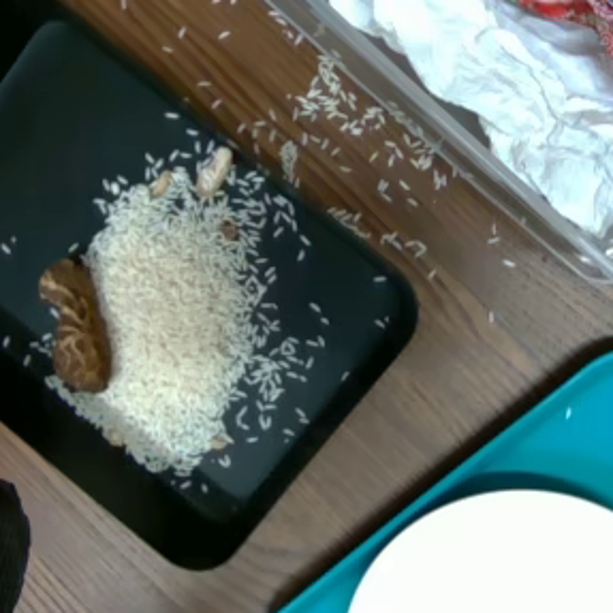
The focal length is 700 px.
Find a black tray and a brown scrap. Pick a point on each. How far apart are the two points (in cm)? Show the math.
Black tray: pixel (33, 120), depth ~ 37.5 cm
Brown scrap: pixel (82, 351), depth ~ 36.2 cm
Difference in the image plane ~ 12.8 cm
Depth difference = 37.5 - 36.2 = 1.3 cm
Total distance = sqrt(difference in the image plane**2 + depth difference**2) = sqrt(12.8**2 + 1.3**2) = 12.9 cm
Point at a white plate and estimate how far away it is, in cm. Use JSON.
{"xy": [522, 573], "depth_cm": 36.1}
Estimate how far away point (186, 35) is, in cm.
36.8
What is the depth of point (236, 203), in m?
0.368
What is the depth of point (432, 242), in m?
0.362
